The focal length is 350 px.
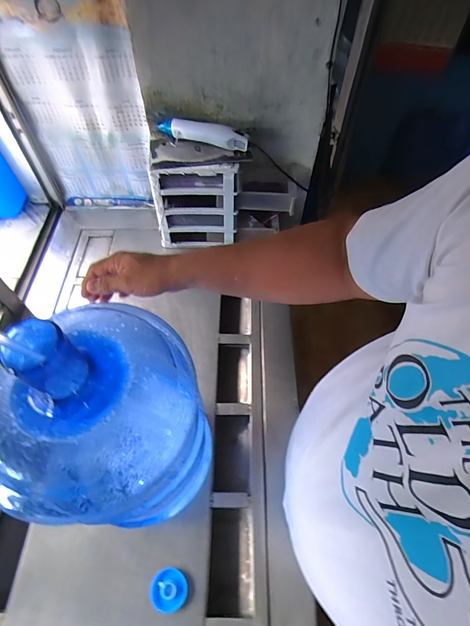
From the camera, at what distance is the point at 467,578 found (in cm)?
19.8

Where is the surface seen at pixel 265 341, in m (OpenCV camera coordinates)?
(0.070, 0.065, 0.799)

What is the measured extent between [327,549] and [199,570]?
394 mm

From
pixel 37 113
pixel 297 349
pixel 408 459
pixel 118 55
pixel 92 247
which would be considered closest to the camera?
pixel 408 459

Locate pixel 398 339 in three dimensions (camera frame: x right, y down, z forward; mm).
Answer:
(124, 20, 261)

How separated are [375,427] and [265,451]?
0.462 metres

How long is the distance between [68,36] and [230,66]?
0.344 meters

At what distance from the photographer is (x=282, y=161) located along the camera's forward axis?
3.049 feet

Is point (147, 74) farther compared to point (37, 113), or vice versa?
point (37, 113)

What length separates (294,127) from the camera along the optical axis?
2.785 ft

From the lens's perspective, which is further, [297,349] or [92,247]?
[297,349]

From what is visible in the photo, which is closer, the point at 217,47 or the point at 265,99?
the point at 217,47

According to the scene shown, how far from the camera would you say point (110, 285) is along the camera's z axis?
0.425 m

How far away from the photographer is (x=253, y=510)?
25.74 inches

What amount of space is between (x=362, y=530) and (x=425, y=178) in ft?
7.002

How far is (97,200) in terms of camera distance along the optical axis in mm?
1083

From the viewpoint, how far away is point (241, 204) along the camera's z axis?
0.872 m

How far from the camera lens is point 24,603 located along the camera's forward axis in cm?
57.5

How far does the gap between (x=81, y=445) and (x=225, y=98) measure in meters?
0.775

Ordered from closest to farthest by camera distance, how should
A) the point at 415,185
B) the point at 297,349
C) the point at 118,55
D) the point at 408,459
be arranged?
1. the point at 408,459
2. the point at 118,55
3. the point at 297,349
4. the point at 415,185

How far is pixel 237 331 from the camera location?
861mm

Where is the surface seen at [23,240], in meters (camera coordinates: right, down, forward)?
(-0.622, -0.212, 1.014)

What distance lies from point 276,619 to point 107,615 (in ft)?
0.895
